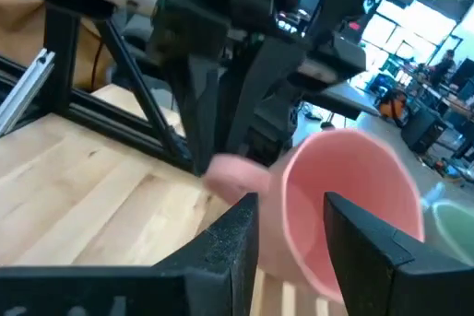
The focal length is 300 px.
Any idea how wide the pink handle at <236, 177> is?
Answer: From the image, the width of the pink handle at <236, 177> is estimated at 3.1 cm.
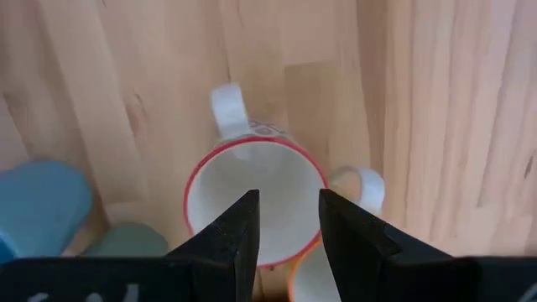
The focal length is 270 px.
Any idea how wide the white handle at <226, 96> is?
Answer: From the image, the width of the white handle at <226, 96> is estimated at 1.8 cm.
